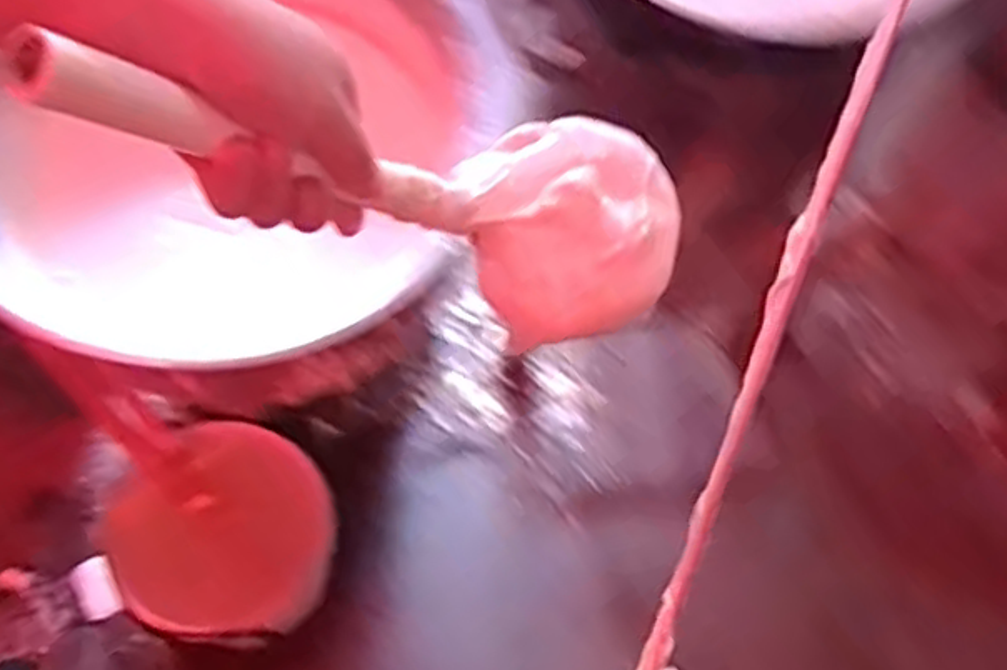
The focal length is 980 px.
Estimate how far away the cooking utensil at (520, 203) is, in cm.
38.6
